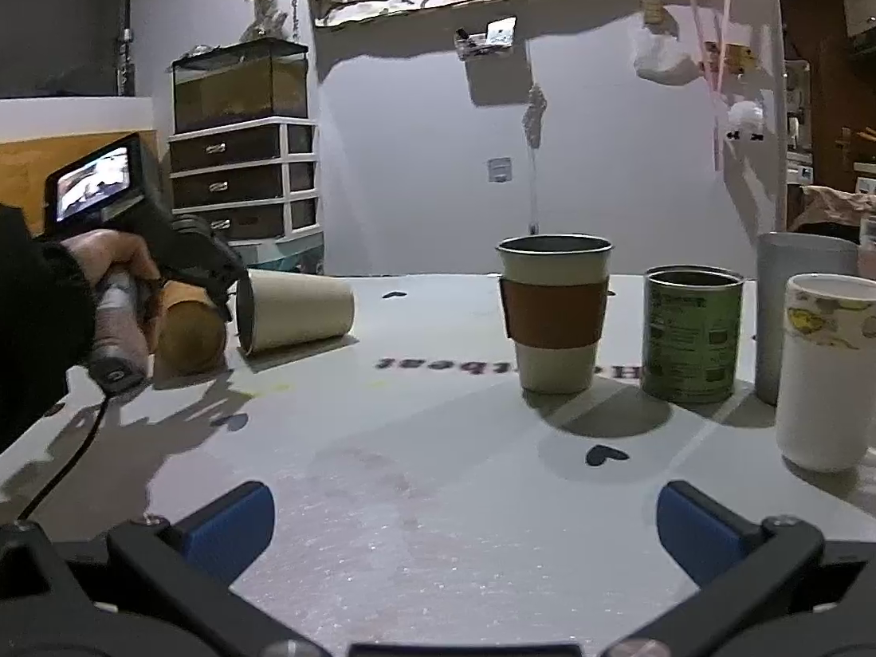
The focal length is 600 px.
Is a leftward sweep from the image centre the one that risks meeting the grey tumbler?
no
Which of the grey tumbler or the white paper cup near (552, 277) could be slid left, as the camera sees it, without getting any closer to the other?
the white paper cup
